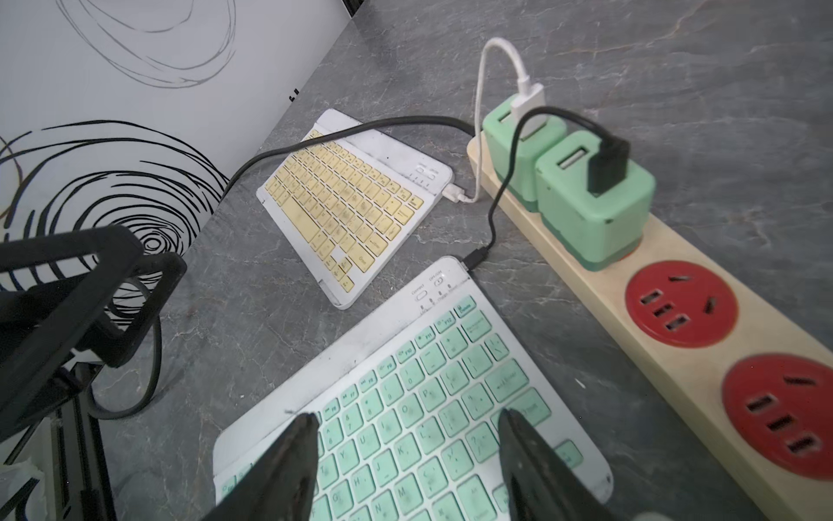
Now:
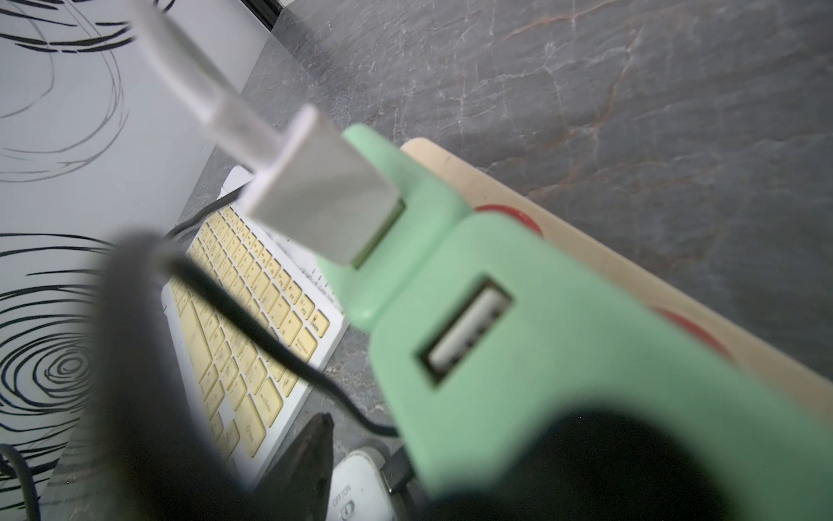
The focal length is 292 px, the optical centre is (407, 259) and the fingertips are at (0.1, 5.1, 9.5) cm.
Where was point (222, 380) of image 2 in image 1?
[332, 238]
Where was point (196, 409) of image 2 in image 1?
[307, 257]
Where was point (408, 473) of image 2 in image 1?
[478, 262]
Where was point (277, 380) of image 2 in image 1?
[382, 233]
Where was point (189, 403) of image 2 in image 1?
[299, 254]
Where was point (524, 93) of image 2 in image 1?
[561, 89]
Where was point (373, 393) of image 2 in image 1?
[452, 235]
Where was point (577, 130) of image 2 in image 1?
[587, 110]
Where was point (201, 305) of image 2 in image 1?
[303, 198]
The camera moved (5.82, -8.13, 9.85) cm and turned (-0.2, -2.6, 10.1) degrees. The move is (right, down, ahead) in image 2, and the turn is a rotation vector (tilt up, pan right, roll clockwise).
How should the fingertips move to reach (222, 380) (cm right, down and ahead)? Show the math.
Same point in image 1: (332, 238)
Lens distortion: small, but non-square pixels can throw off triangulation
Depth by eye ~ 19.0 cm
Right of the camera ~ -12.1 cm
Down from the camera ~ 7.4 cm
Offset = (right, down, depth) - fingertips = (-12.1, 7.4, 19.0) - (0.1, 5.1, 9.5) = (-12.2, 2.3, 9.5) cm
Between the fingers? no
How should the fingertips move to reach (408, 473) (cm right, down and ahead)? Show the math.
Same point in image 1: (478, 262)
Lens distortion: small
With the camera's turn undone = (478, 262) rotated by (0.2, 2.6, -10.1) degrees = (491, 247)
Shift in y = 247 - 473 = -226 px
Pixels from centre = 247 - 259 = -12 px
Depth = (focal length * move down - pixels from centre * move ahead) / shift = (292 * (-8.13) - (-12) * 9.85) / (-226) = (-2373.96 - (-118.2)) / (-226) = -2255.76 / (-226) = 10.0 cm
Right of the camera ~ 0.0 cm
Down from the camera ~ 6.8 cm
Offset = (right, down, depth) - fingertips = (0.0, 6.8, 10.0) - (0.1, 5.1, 9.5) = (-0.1, 1.7, 0.5) cm
Between the fingers? maybe
